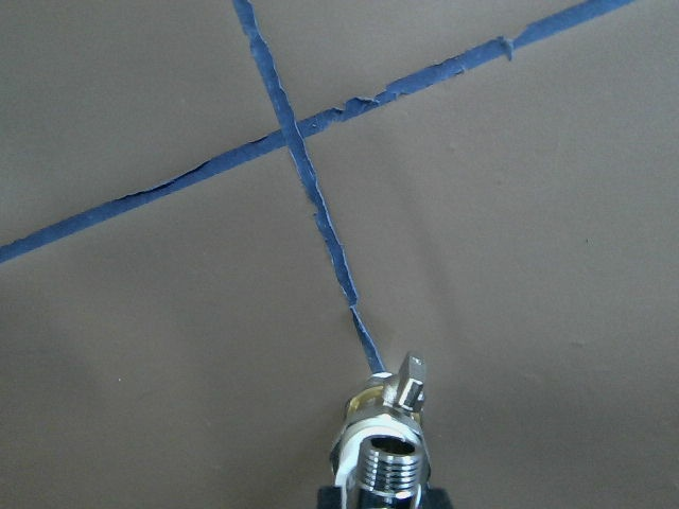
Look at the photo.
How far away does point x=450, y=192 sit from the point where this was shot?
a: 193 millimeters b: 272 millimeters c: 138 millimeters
b: 272 millimeters
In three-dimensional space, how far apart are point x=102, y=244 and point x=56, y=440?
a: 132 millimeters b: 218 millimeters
a: 132 millimeters
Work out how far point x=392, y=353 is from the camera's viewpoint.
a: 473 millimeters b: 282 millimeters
b: 282 millimeters
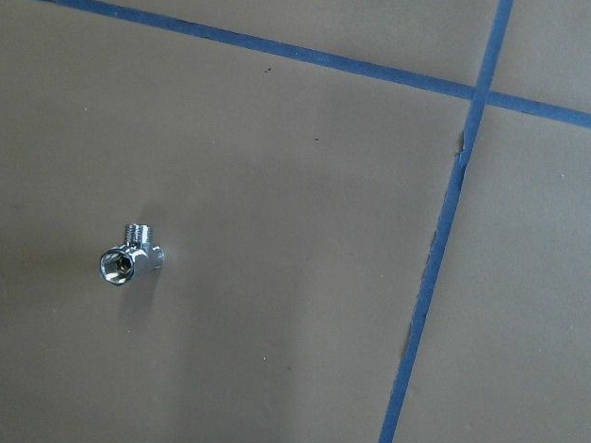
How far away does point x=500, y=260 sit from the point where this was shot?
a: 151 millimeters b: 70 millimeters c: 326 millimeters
c: 326 millimeters
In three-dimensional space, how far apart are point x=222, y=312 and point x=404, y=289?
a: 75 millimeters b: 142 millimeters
b: 142 millimeters
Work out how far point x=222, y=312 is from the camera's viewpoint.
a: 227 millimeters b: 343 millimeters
b: 343 millimeters
